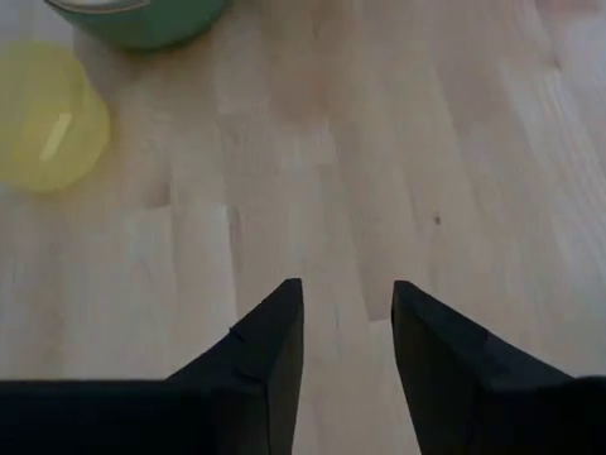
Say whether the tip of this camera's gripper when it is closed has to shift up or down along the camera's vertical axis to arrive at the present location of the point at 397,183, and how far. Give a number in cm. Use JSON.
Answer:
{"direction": "up", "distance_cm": 5.0}

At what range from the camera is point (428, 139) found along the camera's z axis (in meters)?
0.30

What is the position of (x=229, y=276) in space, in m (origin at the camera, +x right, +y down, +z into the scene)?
(-0.052, 0.034, 0.290)

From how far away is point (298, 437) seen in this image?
0.25 m

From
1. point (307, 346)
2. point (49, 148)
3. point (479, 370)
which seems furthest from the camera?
point (49, 148)

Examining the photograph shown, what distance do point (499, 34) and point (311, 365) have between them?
0.28 m

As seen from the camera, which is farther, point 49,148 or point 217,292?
point 49,148

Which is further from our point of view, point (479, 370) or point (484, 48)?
point (484, 48)

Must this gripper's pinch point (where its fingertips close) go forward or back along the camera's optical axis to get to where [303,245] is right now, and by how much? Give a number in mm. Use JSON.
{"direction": "forward", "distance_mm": 180}

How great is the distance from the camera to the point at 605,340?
0.25 meters

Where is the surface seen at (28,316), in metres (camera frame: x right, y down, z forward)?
(-0.203, 0.066, 0.302)

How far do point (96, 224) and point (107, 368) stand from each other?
0.11 metres

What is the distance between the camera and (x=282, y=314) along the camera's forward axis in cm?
8.5

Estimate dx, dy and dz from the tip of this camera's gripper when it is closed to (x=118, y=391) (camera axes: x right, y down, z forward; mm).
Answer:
(-28, -4, -72)

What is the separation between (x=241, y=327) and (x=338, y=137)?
0.25 metres

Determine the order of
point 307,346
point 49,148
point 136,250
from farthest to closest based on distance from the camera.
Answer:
point 49,148, point 136,250, point 307,346

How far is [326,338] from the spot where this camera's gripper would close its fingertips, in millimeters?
168

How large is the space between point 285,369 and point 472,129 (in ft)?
0.90

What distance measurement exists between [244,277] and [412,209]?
126 millimetres

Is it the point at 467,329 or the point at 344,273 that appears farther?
the point at 344,273

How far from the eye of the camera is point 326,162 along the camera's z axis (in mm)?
305

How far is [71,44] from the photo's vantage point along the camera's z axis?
0.37 metres

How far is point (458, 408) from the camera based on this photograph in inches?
2.61

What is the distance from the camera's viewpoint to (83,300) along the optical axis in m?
0.30

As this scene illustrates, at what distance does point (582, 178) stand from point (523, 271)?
7.8 cm

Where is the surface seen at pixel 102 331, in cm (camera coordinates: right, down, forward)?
(-14.2, 7.4, 29.1)

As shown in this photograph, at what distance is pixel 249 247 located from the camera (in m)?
0.29
